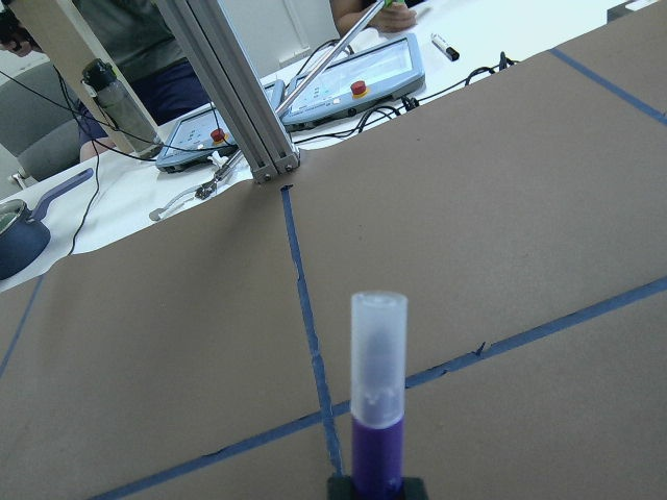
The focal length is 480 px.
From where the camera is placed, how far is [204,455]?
1.303ft

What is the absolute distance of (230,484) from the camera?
370 millimetres

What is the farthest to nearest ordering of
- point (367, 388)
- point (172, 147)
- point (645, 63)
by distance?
point (172, 147) → point (645, 63) → point (367, 388)

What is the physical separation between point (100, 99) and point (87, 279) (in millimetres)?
590

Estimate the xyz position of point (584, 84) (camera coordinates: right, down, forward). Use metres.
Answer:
(0.293, -0.193, 0.566)

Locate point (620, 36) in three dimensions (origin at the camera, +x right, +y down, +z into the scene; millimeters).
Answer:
(363, -269, 610)

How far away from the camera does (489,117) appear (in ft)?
1.935

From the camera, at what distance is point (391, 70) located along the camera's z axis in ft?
3.129

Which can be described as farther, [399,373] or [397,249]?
[397,249]

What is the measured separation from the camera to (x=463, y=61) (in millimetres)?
931

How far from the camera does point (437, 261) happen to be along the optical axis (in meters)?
0.454

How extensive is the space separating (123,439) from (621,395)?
410 mm

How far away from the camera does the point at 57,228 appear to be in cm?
107.4

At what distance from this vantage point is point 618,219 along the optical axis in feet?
1.353

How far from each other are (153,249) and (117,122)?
0.601 m

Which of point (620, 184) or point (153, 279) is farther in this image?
point (153, 279)

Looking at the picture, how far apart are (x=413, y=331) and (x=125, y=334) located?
338 millimetres

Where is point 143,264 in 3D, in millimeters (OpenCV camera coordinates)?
(-256, 21, 644)

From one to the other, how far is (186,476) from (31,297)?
1.484 ft

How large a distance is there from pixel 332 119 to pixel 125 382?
2.092 ft

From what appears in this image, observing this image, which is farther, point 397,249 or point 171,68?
point 171,68

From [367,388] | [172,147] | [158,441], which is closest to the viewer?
[367,388]

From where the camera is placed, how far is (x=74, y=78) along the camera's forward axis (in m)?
1.084
